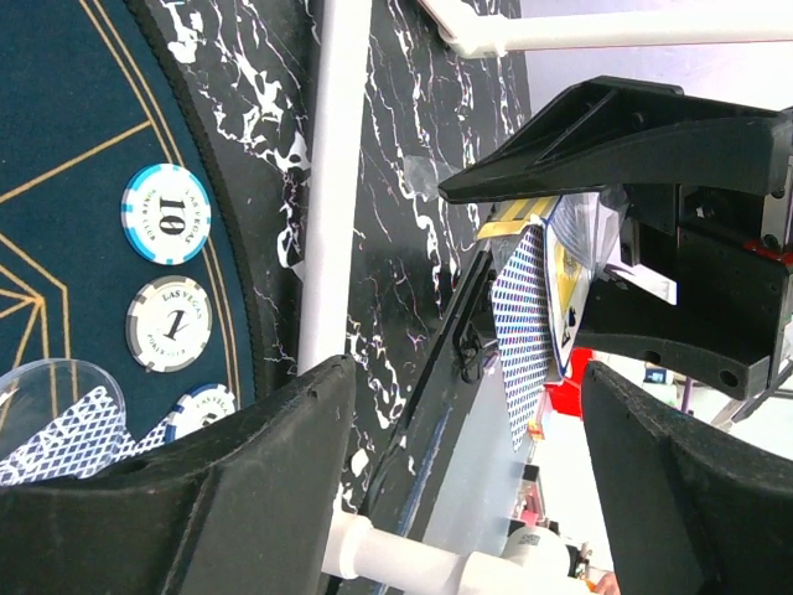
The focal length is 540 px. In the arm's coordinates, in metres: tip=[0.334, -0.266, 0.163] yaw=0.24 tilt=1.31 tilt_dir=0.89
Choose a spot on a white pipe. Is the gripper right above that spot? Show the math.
White pipe: at (324, 291)
Spot straight below the gripper: (99, 320)
Offset right in the picture: about 0.114 m
Offset up in the picture: about -0.013 m (measured parallel to the ground, though from here the point appears above the landing spot)
Picture right, in the arm's axes = (cos(yaw), sin(yaw)) = (cos(0.24), sin(0.24)) = (0.971, 0.238)
Picture up, in the arm's axes = (-sin(yaw), cos(yaw)) = (-0.238, 0.971)
Move = offset right * picture right + offset up * picture up = 0.114 * (0.971, 0.238) + (-0.013) * (-0.238, 0.971) = (0.114, 0.015) m
New position = tip + move = (0.334, -0.266) + (0.114, 0.015) = (0.448, -0.251) m
Length of the move = sqrt(0.114^2 + 0.015^2) = 0.115 m
Lined up (within 0.02 m)? 0.115 >= 0.02, so no
